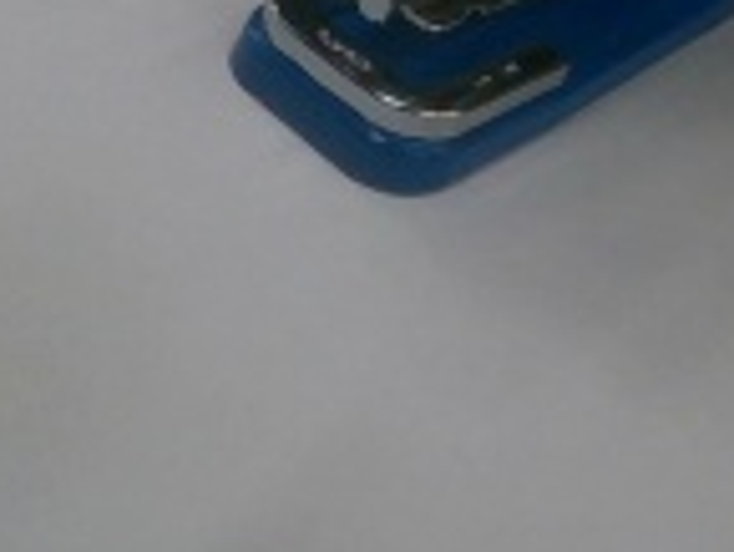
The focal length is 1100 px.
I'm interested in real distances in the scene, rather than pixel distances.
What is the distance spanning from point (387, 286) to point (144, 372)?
0.051 metres

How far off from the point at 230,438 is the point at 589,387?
0.066 meters

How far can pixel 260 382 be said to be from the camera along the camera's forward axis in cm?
18.2

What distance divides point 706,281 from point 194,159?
0.102 m

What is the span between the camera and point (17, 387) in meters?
0.167

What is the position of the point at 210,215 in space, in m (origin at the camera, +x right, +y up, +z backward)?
(-0.030, 0.011, -0.206)

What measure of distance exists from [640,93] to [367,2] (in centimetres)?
8.2

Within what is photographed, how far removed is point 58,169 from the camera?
205 millimetres

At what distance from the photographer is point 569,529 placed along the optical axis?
0.584 ft

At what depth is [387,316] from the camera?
0.657 feet

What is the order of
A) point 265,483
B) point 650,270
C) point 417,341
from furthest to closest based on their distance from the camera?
point 650,270, point 417,341, point 265,483

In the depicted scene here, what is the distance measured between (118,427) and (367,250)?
6.4 centimetres

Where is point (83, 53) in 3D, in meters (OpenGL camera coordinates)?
(-0.060, 0.047, -0.231)

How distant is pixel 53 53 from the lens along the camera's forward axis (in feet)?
0.750

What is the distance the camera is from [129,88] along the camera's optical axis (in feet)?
0.744

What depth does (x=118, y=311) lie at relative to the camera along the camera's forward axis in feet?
0.603

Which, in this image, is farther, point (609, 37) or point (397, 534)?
point (609, 37)

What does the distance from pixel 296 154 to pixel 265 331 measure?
0.049m

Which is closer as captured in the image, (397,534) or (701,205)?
(397,534)

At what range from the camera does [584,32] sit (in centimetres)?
25.8

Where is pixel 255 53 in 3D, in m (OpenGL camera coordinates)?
(-0.024, 0.046, -0.235)

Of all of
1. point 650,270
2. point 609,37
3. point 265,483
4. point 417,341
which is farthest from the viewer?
point 609,37

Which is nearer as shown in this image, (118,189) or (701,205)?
(118,189)
